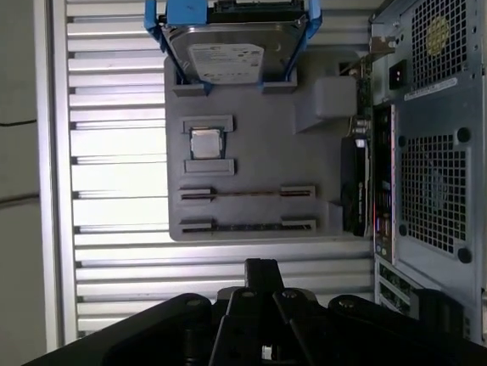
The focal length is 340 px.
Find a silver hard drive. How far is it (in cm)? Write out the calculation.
Position in the image: (225, 53)
Endpoints: (158, 40), (306, 40)
Size in the image = 306 - 158 = 148 px
True size ≈ 10.9 cm
Depth = focal length × true size / size in the image = 340 × 10.9 / 148 = 25.0 cm
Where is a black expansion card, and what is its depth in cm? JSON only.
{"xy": [354, 183], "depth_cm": 30.4}
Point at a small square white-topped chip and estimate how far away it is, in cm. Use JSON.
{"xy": [205, 142], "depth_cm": 36.1}
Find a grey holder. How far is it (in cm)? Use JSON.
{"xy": [271, 140], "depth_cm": 37.0}
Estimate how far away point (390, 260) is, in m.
0.329
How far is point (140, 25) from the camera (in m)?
0.375
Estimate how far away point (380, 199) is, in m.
0.351
